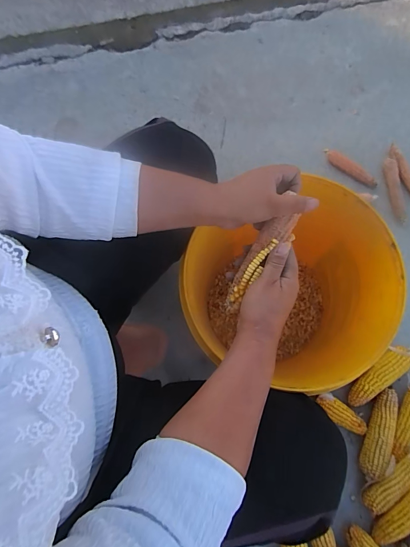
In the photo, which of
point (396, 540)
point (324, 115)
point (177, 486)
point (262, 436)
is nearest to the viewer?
point (177, 486)

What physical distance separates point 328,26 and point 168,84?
0.499 m

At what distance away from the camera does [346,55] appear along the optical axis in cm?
87.3

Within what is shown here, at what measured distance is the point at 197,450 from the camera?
28.6 centimetres

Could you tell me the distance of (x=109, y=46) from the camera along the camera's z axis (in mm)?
920

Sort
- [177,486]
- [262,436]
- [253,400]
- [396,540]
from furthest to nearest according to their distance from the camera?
1. [396,540]
2. [262,436]
3. [253,400]
4. [177,486]

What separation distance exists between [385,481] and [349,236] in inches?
19.25

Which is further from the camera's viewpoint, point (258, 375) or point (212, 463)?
point (258, 375)

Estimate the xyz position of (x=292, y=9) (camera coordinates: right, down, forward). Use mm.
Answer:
(265, -774, 900)

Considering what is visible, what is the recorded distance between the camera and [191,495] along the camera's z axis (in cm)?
26.3

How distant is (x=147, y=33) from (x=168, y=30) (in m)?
0.059

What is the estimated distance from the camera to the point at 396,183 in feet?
2.512

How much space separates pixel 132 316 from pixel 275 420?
1.544 ft

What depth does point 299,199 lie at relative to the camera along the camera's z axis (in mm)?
355

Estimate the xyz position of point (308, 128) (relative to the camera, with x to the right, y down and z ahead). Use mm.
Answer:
(286, -390, 834)

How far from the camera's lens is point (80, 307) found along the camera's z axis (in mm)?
384

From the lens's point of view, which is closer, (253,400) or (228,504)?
(228,504)

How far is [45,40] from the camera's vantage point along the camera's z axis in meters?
0.934

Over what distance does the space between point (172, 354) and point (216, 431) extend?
44.6cm

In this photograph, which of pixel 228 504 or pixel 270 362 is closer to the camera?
pixel 228 504

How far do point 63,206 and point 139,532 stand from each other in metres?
0.278

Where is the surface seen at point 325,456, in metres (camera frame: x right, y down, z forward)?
(0.136, 0.199, 0.355)

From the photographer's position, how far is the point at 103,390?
35.9 cm
